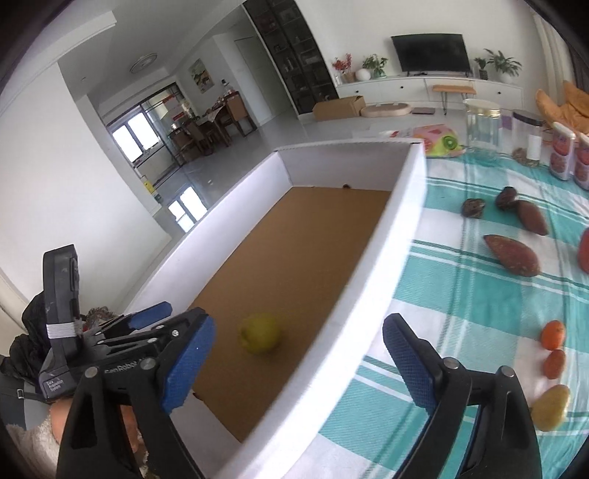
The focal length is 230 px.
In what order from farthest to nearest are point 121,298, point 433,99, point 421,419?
1. point 433,99
2. point 121,298
3. point 421,419

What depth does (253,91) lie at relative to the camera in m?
3.367

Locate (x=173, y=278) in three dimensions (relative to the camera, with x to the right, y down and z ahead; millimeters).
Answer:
(-202, 40, 328)

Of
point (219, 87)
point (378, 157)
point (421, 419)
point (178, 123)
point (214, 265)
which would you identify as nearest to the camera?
point (421, 419)

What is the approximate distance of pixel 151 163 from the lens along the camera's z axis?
4.000 metres

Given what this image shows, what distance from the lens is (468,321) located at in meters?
0.183

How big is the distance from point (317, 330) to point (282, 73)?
11.773 ft

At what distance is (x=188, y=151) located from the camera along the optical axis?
412.1 cm

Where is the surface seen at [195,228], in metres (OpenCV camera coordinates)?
(-0.168, -0.040, 0.344)

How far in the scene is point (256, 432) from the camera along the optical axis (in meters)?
0.107

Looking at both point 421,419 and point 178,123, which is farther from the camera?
point 178,123

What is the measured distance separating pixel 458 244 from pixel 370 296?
0.184 meters

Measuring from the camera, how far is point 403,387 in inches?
6.78

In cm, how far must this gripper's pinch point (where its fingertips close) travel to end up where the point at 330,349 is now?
3.0

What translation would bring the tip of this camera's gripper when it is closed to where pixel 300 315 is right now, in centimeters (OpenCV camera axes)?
(0.1, 3.8, 13.5)

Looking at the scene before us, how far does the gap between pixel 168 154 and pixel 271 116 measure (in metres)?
2.508

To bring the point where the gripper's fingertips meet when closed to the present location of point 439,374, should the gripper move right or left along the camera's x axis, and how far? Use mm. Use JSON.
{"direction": "right", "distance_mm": 48}

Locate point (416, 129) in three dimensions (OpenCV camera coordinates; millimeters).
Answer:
(275, -288, 417)

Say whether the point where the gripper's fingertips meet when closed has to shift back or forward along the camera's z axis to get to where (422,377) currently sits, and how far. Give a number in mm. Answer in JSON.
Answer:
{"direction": "back", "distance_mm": 65}

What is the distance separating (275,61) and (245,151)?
59.52 inches

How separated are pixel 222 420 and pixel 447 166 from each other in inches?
21.87

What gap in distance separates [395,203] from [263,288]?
0.683ft

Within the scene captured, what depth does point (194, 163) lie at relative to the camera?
4.036 m

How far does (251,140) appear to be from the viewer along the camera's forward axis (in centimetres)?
331.6

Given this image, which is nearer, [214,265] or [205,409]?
[205,409]

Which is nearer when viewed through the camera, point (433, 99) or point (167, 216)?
point (433, 99)

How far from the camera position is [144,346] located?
107mm
